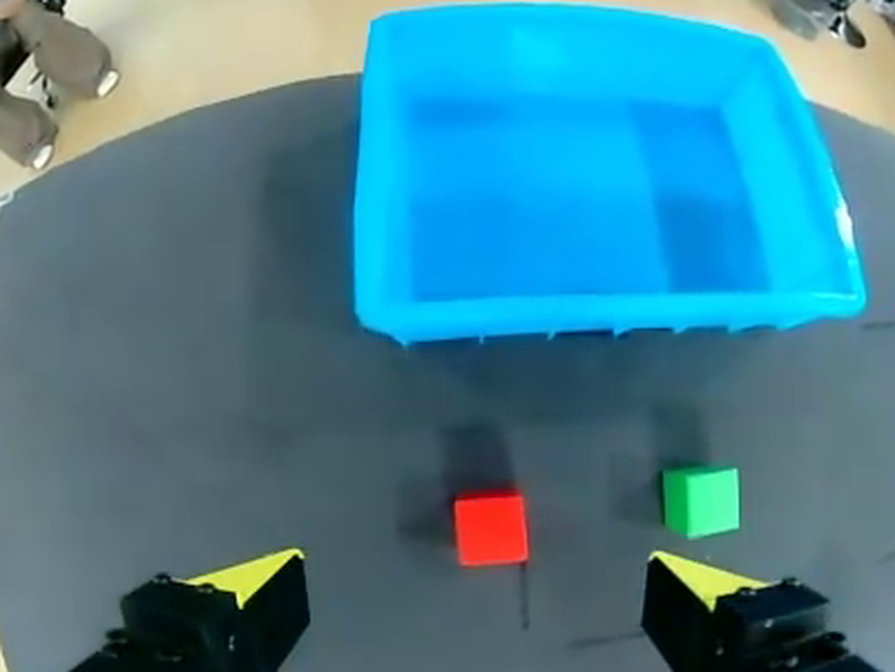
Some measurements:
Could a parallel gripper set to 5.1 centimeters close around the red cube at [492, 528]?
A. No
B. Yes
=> B.
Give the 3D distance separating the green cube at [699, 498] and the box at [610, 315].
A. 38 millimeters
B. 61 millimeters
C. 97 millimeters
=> C.
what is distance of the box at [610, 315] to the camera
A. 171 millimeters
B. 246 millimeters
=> A.
